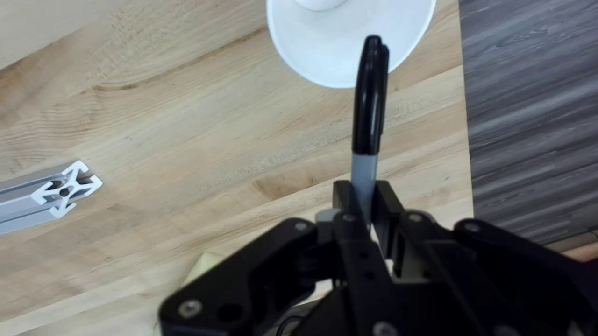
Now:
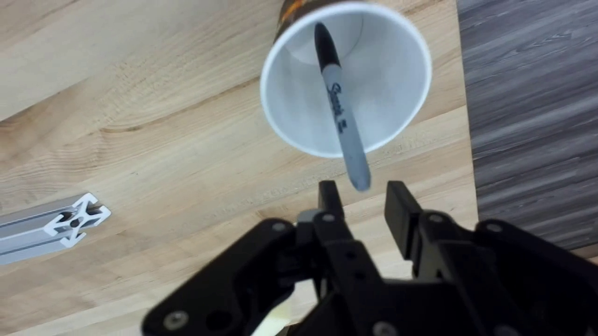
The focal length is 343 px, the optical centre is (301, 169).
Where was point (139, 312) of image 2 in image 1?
[130, 298]
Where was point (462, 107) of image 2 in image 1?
[459, 67]
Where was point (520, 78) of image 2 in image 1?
[500, 73]
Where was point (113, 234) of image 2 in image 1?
[104, 207]
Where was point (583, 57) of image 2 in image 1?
[558, 52]
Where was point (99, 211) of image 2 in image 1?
[90, 180]
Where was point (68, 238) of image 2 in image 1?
[57, 208]
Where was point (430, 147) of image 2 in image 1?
[426, 110]
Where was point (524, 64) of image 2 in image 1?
[504, 59]
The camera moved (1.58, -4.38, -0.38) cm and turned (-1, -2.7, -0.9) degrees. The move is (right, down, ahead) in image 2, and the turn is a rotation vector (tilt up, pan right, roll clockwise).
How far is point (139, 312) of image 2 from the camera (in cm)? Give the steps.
Same point in image 1: (130, 298)
Lens distortion: small
Corrected for the turn = (130, 298) rotated by (1, 2.7, 0.9) degrees = (149, 286)
Disparity in y = 286 - 312 = -26 px
Pixels from centre = 286 - 169 = 117 px
Depth = (focal length * move down - pixels from centre * move ahead) / disparity = (343 * (-4.38) - 117 * (-0.38)) / (-26) = (-1502.34 - (-44.46)) / (-26) = -1457.88 / (-26) = 56.1 cm
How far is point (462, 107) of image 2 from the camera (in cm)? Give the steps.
Same point in image 1: (459, 67)
Lens distortion: small
Corrected for the turn = (459, 67) rotated by (1, 2.7, 0.9) degrees = (482, 61)
Disparity in y = 61 - 107 = -46 px
Pixels from centre = 61 - 169 = -108 px
Depth = (focal length * move down - pixels from centre * move ahead) / disparity = (343 * (-4.38) - (-108) * (-0.38)) / (-46) = (-1502.34 - 41.04) / (-46) = -1543.38 / (-46) = 33.6 cm
